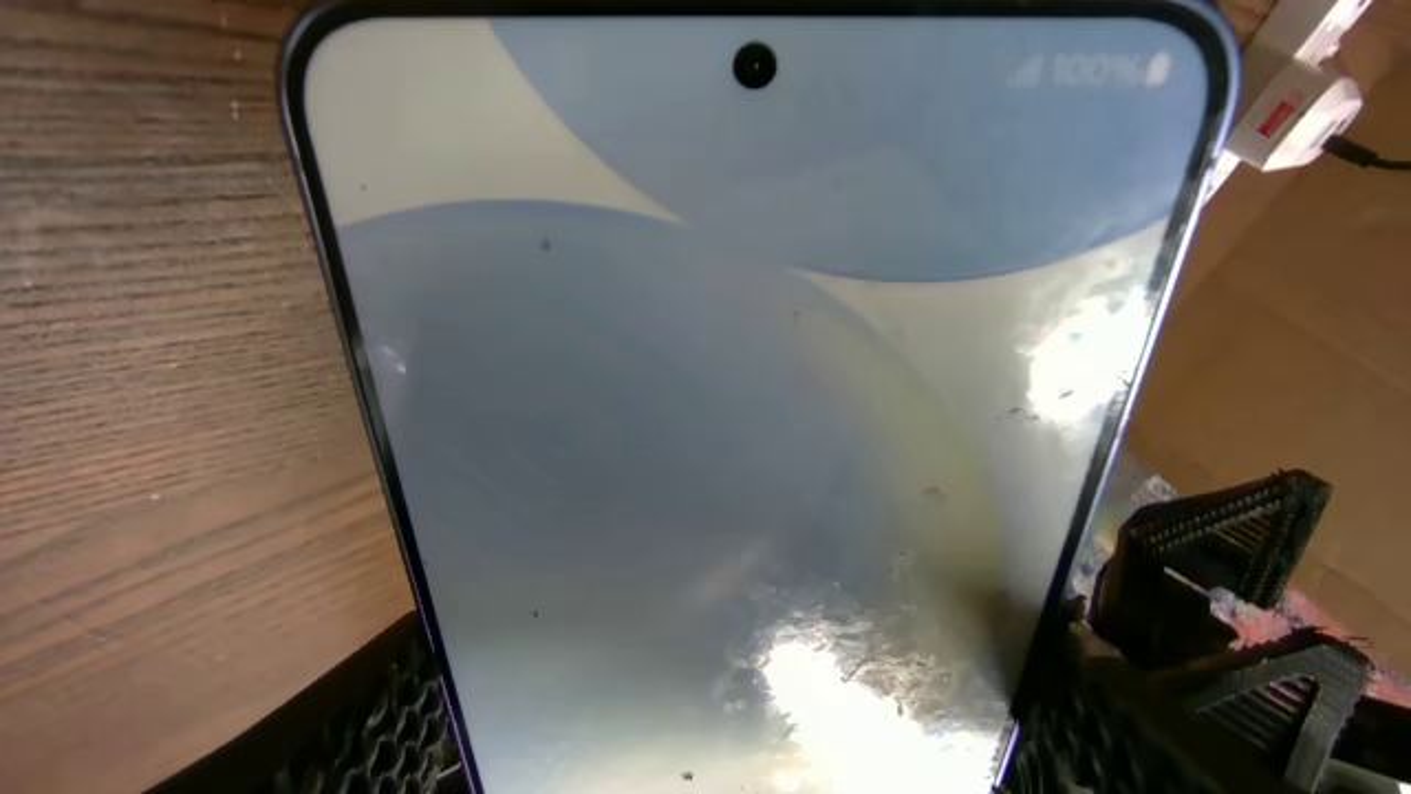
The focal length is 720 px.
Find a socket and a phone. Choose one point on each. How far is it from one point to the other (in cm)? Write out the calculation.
Socket: pixel (1301, 91), depth: about 36.0 cm
Phone: pixel (750, 420), depth: about 7.3 cm
Gap in the image plane: about 33.7 cm
Depth gap = 36.0 - 7.3 = 28.7 cm
Distance = sqrt(gap in the image plane^2 + depth gap^2) = sqrt(33.7^2 + 28.7^2) = 44.3 cm
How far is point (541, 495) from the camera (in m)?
0.078
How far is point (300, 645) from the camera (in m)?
0.249
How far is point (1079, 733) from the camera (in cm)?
7.6
